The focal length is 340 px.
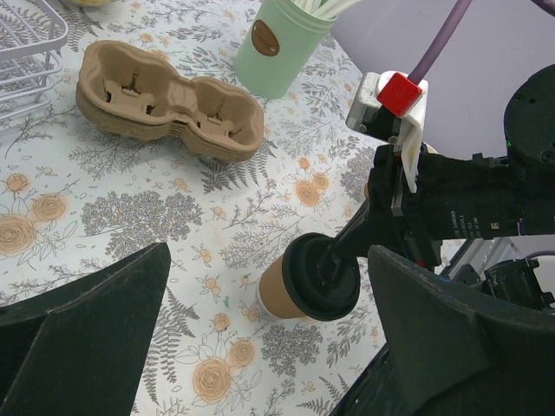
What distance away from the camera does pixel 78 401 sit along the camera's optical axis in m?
0.082

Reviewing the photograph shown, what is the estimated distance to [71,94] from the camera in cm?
40.6

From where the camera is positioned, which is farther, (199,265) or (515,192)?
(199,265)

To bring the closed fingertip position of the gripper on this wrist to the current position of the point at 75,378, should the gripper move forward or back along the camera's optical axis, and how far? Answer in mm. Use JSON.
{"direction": "back", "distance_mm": 70}

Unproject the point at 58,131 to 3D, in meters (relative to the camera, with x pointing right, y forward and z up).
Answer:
(-0.239, 0.379, 0.090)

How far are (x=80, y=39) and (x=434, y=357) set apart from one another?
53.9cm

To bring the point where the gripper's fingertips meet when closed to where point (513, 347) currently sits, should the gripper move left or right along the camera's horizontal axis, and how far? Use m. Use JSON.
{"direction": "right", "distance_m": 0.045}

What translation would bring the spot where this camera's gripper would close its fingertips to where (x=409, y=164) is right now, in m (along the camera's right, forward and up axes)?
(0.093, 0.074, 0.049)

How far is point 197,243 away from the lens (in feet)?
1.305

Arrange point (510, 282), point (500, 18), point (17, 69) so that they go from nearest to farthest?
point (17, 69) < point (510, 282) < point (500, 18)

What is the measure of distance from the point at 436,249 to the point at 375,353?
0.245 metres

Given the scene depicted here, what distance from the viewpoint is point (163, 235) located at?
0.383 metres

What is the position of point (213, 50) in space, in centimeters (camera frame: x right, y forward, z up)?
(-9.5, 56.7, 26.9)

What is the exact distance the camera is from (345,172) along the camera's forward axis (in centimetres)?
58.4

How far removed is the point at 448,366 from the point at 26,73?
1.605 feet

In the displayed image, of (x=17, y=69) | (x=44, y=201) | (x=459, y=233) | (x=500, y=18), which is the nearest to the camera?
(x=459, y=233)

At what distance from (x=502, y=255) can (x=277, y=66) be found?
0.600 m

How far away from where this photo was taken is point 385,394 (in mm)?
428

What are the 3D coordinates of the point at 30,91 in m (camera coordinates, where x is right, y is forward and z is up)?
(-0.271, 0.379, 0.135)

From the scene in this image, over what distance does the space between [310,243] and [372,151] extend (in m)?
0.386

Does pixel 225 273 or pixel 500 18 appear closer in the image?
pixel 225 273

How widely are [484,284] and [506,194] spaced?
357 millimetres

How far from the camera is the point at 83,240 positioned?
0.341 meters

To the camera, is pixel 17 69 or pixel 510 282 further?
pixel 510 282

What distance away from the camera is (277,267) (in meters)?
0.341

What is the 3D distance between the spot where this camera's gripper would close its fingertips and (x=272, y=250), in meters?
0.295

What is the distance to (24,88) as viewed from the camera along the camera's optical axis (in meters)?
0.382
